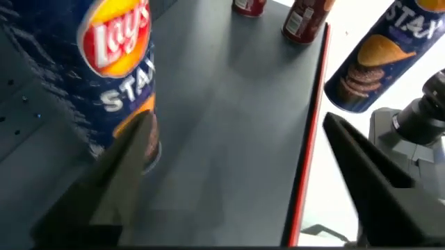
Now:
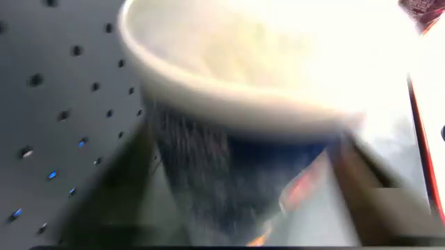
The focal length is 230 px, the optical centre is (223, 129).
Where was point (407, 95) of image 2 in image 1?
[315, 57]
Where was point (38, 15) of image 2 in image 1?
out of view
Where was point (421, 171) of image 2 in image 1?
[301, 113]
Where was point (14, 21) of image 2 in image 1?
out of view
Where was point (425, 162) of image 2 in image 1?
[309, 107]
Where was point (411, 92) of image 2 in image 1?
[319, 55]
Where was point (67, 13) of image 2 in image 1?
out of view
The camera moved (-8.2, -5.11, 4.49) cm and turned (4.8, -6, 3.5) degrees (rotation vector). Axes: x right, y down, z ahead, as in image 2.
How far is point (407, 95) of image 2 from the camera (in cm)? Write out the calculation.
Same point in image 1: (315, 57)
Lens distortion: small
Corrected for the turn = (315, 57) rotated by (-4.8, 6, -3.5) degrees = (337, 68)
Disparity in x = 337 - 407 = -70 px
Pixels from centre = 337 - 223 = 114 px
Depth = (focal length * move right - pixels from centre * move ahead) / disparity = (230 * (-8.2) - 114 * 4.49) / (-70) = (-1886 - 511.86) / (-70) = -2397.86 / (-70) = 34.3 cm
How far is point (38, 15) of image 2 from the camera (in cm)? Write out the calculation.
Same point in image 1: out of view, so can't triangulate
Estimated depth ~ 11.4 cm
